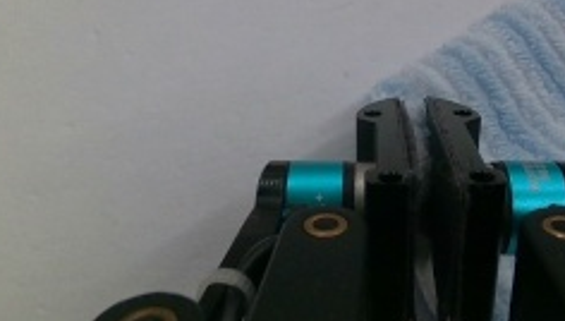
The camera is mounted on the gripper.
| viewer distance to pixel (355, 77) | 13.0 centimeters |
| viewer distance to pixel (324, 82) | 12.9 centimeters |
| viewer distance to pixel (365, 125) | 9.2 centimeters |
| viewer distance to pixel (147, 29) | 13.7 centimeters |
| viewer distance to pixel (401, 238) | 7.8 centimeters |
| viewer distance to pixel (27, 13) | 13.9 centimeters |
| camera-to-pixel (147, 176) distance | 11.7 centimeters |
